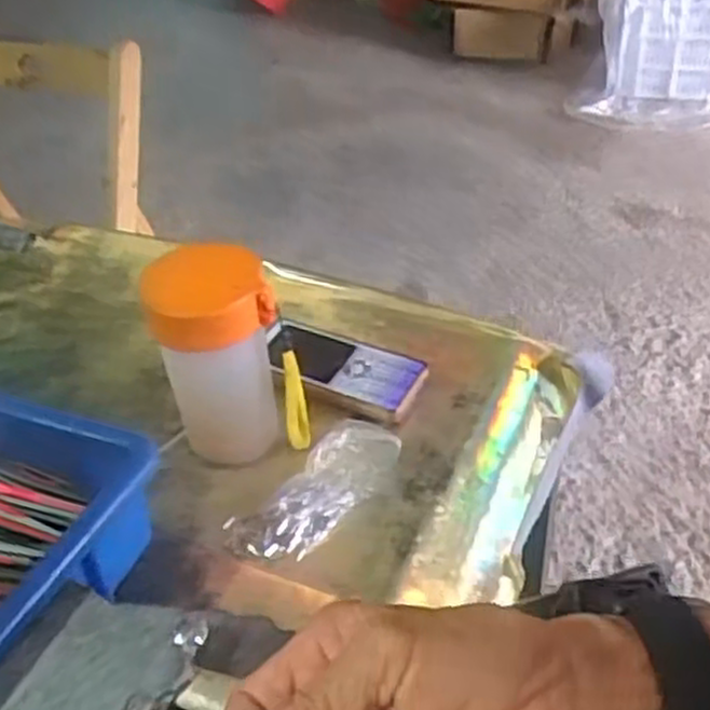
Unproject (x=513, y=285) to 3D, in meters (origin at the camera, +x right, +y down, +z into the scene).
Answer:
(0.292, -0.128, 1.567)

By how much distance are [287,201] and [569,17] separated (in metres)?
1.03

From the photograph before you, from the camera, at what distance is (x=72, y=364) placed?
2.060 feet

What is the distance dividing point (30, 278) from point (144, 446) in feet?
1.06

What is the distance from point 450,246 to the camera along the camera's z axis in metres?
1.69

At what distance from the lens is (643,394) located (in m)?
1.32

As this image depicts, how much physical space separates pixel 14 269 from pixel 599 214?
4.293 feet

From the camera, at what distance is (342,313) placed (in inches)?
25.85

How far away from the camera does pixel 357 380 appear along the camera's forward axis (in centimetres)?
57.2

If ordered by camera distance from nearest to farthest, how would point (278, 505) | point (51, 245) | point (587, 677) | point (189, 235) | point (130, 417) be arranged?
point (587, 677), point (278, 505), point (130, 417), point (51, 245), point (189, 235)

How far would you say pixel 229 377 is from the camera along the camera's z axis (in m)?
0.51

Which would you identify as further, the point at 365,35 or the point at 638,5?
the point at 365,35

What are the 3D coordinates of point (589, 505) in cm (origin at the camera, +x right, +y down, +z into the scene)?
(32.6, 21.0, 117.6)

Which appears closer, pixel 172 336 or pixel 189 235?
pixel 172 336

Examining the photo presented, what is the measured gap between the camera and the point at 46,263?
726 mm

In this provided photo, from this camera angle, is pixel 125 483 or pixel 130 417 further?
pixel 130 417

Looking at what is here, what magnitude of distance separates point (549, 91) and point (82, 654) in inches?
84.43

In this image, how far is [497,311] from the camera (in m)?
1.54

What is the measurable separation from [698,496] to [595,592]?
961 millimetres

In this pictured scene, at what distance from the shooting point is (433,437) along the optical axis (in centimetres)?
54.5

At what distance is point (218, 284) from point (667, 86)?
1.92 m

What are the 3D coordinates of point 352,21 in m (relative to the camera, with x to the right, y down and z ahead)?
(-0.009, -1.047, 2.662)

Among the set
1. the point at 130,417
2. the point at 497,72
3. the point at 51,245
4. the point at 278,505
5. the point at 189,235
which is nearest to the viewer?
the point at 278,505
